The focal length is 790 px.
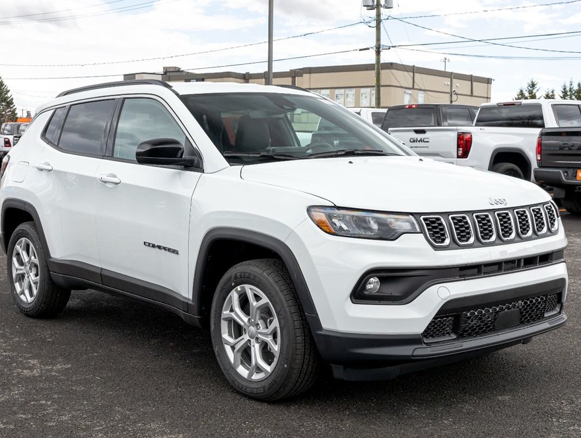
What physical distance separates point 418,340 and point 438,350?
122 millimetres

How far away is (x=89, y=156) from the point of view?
5677mm

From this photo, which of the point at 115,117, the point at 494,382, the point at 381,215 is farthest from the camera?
the point at 115,117

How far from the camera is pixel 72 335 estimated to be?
578 centimetres

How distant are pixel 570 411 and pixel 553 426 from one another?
272mm

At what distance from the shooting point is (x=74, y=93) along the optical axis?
20.4 feet

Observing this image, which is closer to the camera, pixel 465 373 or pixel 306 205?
pixel 306 205

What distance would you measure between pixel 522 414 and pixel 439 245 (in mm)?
1053

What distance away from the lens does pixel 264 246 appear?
4.11 meters

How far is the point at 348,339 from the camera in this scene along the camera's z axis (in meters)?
3.83

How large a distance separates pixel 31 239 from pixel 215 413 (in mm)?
2755

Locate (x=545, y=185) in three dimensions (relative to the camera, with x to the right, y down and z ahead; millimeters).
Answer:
(4708, -609, 14552)

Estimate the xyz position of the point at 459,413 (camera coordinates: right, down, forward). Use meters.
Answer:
(0.89, 1.02, 4.14)

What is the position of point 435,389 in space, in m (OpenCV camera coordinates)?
(0.84, 0.98, 4.53)

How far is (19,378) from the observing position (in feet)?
15.5

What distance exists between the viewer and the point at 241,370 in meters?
4.37

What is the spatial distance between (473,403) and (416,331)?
0.78m

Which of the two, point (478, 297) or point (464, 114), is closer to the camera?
point (478, 297)

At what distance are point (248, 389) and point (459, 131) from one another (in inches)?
459

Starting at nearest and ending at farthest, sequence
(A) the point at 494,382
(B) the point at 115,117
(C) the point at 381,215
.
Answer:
1. (C) the point at 381,215
2. (A) the point at 494,382
3. (B) the point at 115,117

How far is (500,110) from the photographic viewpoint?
15.4 meters

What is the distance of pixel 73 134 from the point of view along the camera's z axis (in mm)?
5997

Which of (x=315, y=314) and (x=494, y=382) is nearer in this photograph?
(x=315, y=314)
